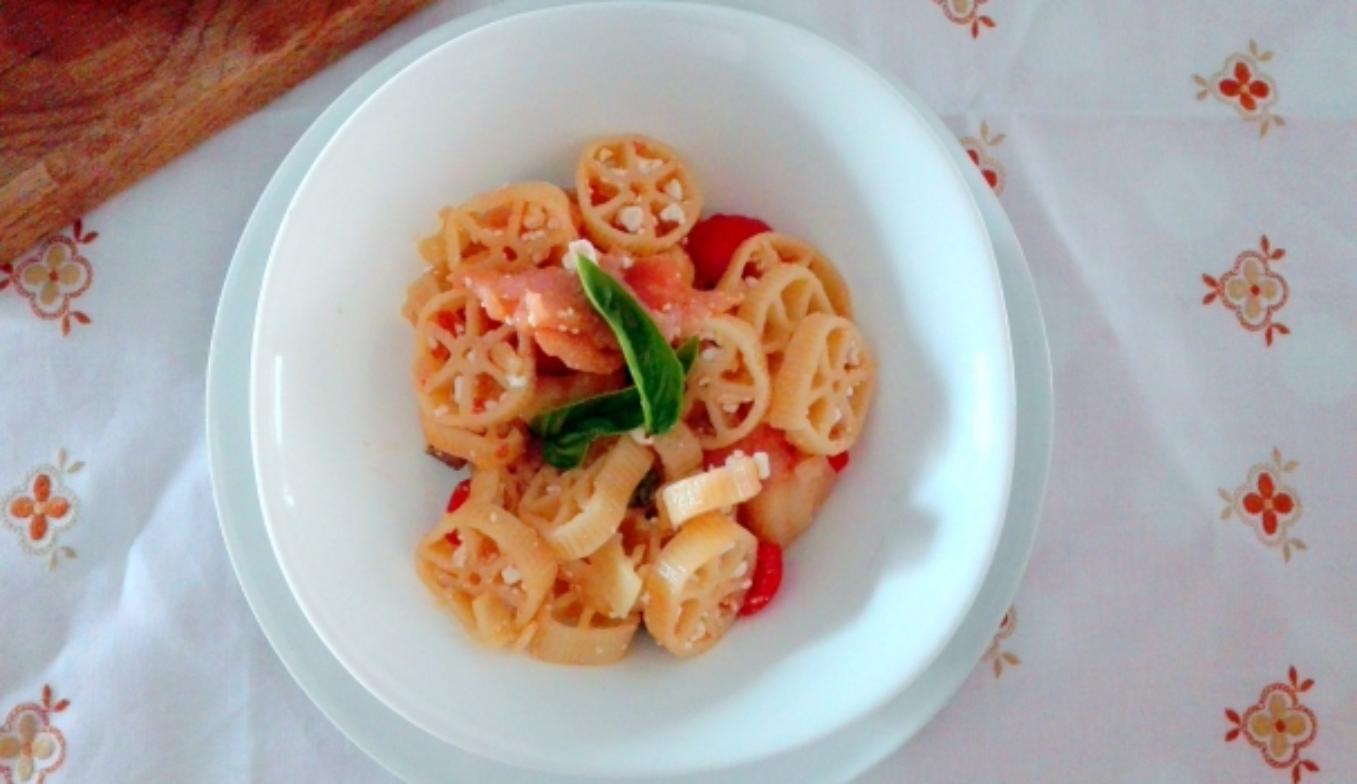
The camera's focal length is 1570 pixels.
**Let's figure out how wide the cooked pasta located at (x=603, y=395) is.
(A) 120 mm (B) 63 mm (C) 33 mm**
A

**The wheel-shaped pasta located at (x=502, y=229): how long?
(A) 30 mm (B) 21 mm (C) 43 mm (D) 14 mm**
C

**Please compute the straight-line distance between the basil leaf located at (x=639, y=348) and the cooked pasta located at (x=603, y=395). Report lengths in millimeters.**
17 mm

